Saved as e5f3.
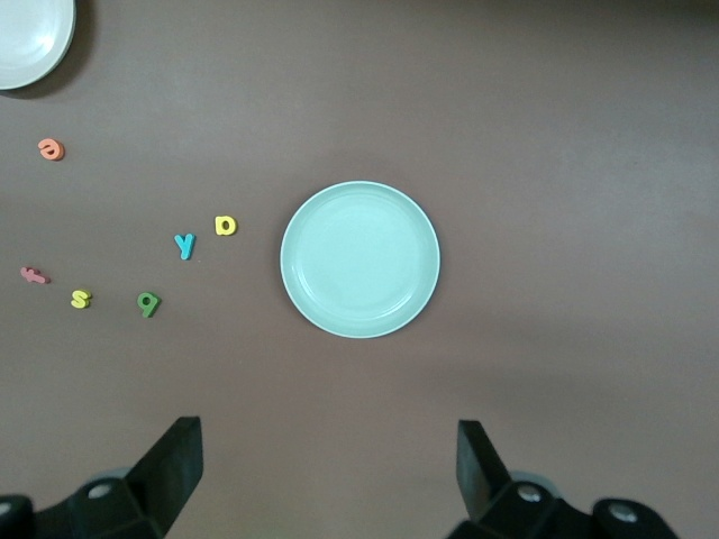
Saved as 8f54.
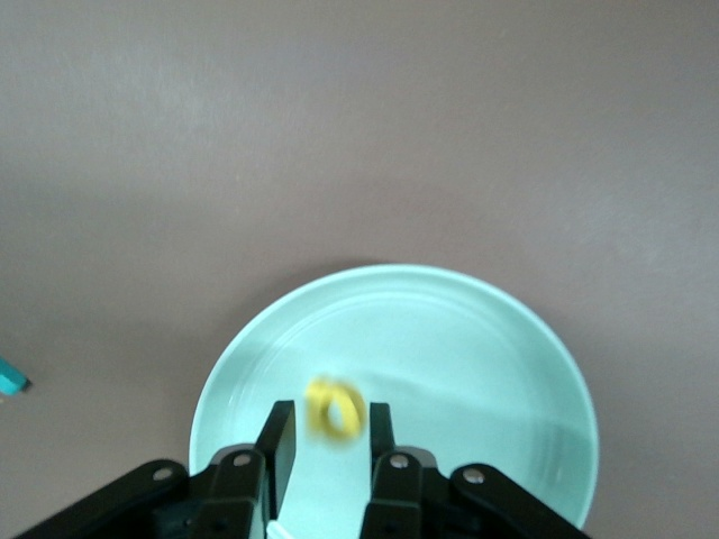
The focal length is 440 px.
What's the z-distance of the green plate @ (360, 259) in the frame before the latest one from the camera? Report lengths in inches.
22.1 inches

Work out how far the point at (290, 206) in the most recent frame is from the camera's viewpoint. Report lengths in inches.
8.7 inches

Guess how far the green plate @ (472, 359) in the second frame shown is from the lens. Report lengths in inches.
8.8 inches

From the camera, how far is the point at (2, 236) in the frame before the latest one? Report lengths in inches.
22.5 inches

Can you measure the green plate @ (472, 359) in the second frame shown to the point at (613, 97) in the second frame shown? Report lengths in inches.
5.9 inches

